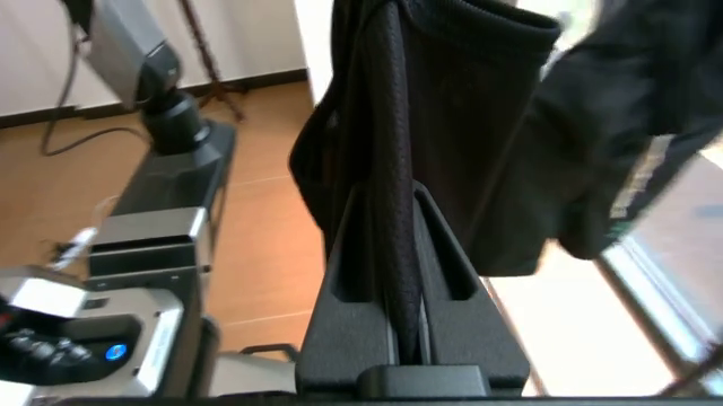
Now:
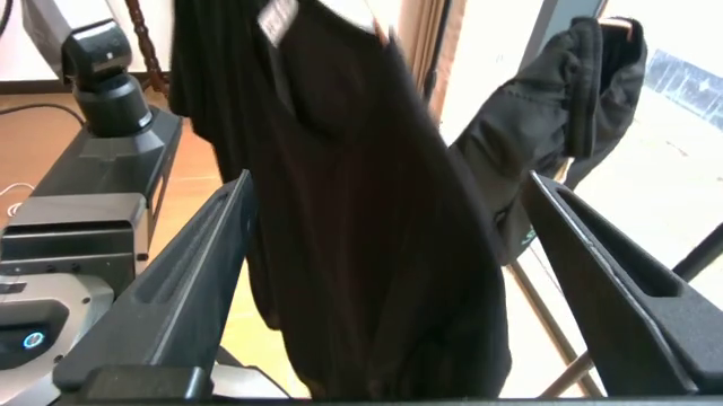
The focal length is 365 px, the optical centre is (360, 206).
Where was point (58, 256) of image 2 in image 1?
[134, 271]
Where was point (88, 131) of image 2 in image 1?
[154, 150]
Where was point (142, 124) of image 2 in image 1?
[199, 139]
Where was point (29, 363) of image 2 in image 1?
[111, 375]
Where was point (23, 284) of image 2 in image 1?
[106, 299]
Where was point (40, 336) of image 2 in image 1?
[120, 348]
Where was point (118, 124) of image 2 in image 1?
[176, 142]
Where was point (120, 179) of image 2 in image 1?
[181, 195]
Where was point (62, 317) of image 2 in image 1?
[138, 330]
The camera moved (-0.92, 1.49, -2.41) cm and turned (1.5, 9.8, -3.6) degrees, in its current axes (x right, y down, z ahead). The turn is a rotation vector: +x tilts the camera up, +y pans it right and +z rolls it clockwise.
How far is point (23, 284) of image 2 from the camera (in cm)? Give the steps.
Match in image 1: (106, 299)
Lens distortion: small
Without the rotation = (106, 299) rotated by (-1.5, -9.8, 3.6) degrees = (-10, 304)
Disparity in x = -10 - 23 = -33 px
Pixels from centre = -10 - 360 = -370 px
Depth = (focal length * move right - pixels from centre * move ahead) / disparity = (365 * (-0.92) - (-370) * (-2.41)) / (-33) = (-335.8 - 891.7) / (-33) = -1227.5 / (-33) = 37.2 cm
